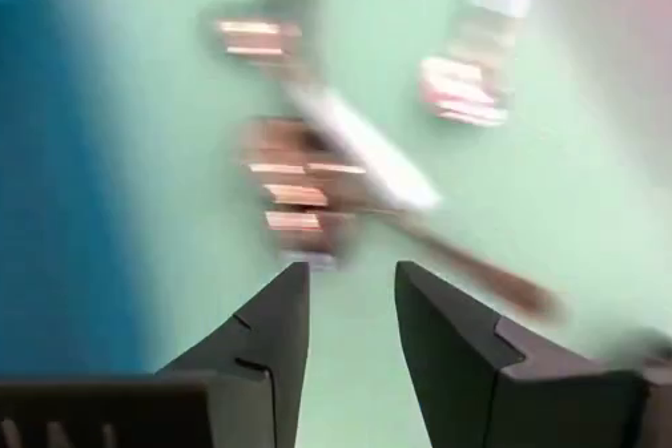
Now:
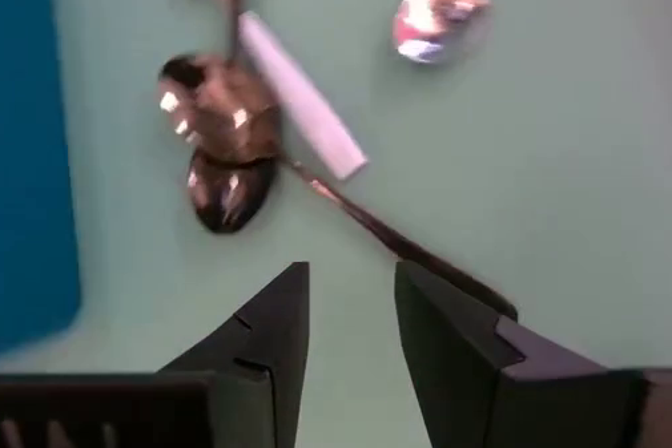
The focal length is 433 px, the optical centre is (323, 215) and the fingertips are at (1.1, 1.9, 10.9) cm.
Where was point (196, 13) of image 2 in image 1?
[245, 83]
